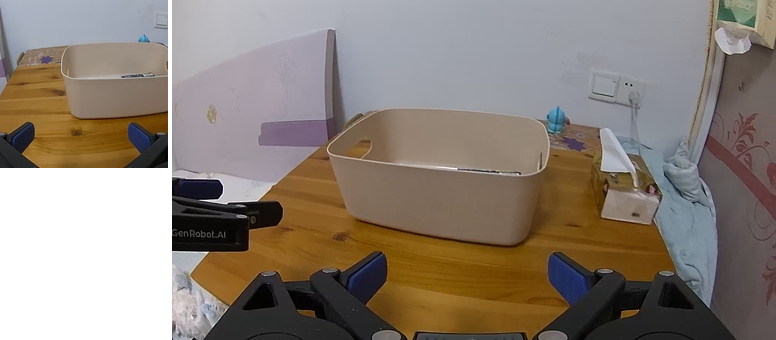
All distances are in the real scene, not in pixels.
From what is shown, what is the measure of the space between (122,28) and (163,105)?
0.550m

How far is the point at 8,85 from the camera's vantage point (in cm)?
52.1

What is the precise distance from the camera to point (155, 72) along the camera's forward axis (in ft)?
1.617

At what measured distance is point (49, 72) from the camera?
58.0cm

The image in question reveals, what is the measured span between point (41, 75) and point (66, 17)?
1.130 feet

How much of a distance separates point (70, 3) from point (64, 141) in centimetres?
62.7

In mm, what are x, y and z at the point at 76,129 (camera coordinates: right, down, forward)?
(-16, 100, 353)

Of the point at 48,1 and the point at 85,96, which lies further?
the point at 48,1

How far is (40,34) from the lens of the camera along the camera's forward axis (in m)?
0.771

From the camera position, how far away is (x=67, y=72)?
0.434 meters

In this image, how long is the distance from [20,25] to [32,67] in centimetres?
27.3

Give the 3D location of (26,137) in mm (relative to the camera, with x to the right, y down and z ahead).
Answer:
(-45, 42, 120)

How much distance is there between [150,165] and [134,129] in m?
0.064

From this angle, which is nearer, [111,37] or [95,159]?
[95,159]

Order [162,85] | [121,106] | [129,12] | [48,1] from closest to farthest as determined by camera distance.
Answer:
[162,85] < [121,106] < [48,1] < [129,12]

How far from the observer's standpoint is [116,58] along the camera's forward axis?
0.489m

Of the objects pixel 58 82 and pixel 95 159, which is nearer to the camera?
pixel 95 159

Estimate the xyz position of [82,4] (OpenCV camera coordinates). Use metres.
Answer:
(-0.005, -0.376, 0.707)

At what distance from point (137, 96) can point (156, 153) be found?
0.257 m

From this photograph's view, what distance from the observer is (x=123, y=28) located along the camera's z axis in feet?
2.571

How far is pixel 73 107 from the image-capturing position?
0.346 m

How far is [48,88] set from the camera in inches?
19.48

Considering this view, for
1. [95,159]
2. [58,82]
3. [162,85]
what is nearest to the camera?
[95,159]
